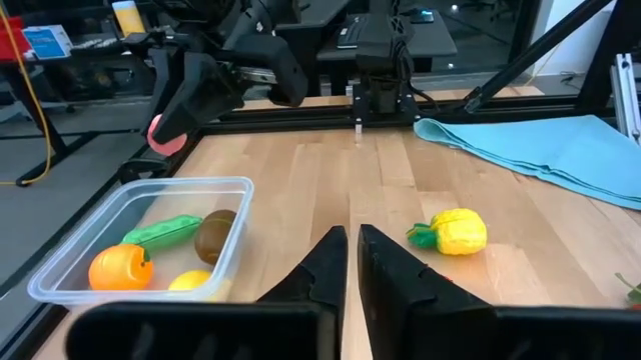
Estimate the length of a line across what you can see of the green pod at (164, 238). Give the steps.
True span ≈ 3.2 cm
Endpoints: (159, 222), (167, 248)
Apparent span = sqrt((167 - 159)^2 + (248 - 222)^2) = 27 px
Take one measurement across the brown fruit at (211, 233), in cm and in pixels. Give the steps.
True span ≈ 5.8 cm
Endpoints: (200, 259), (223, 209)
Apparent span = sqrt((223 - 200)^2 + (259 - 209)^2) = 55 px
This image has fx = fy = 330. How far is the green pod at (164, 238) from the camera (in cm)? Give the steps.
Depth = focal length * true span / apparent span = 330 * 3.2 / 27 = 39.1 cm
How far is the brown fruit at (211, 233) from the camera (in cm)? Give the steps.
Depth = focal length * true span / apparent span = 330 * 5.8 / 55 = 34.8 cm
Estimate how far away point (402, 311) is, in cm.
6.2
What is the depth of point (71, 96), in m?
3.194
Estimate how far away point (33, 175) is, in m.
2.197
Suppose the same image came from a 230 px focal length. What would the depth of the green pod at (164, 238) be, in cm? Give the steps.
Depth = focal length * true span / apparent span = 230 * 3.2 / 27 = 27.3 cm
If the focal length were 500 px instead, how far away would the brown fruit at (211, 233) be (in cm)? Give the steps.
Depth = focal length * true span / apparent span = 500 * 5.8 / 55 = 52.7 cm
